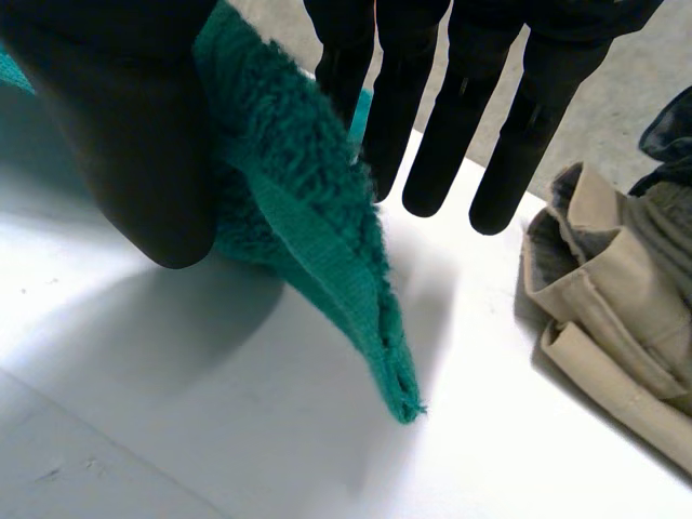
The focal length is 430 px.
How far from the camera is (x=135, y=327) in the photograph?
0.344 ft

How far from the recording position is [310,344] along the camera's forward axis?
0.127m

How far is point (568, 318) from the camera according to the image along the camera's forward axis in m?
0.172

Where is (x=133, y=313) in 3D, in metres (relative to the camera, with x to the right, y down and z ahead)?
(-0.053, 0.015, 0.108)

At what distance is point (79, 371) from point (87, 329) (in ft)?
0.040

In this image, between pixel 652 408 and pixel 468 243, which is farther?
pixel 468 243

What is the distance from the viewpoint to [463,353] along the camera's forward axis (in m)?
0.158

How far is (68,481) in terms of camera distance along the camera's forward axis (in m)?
0.072

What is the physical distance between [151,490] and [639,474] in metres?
0.154

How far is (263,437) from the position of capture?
0.313ft

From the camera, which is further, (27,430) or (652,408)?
(652,408)

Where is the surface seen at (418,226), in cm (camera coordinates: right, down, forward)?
(4.4, -1.7, 24.7)

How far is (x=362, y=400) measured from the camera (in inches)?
4.62

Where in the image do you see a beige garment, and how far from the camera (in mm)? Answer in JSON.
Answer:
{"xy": [616, 293], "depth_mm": 156}

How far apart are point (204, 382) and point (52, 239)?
0.061 m

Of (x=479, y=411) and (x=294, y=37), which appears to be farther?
(x=294, y=37)

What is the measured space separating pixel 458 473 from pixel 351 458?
0.032 metres

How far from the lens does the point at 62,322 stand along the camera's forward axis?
0.318ft
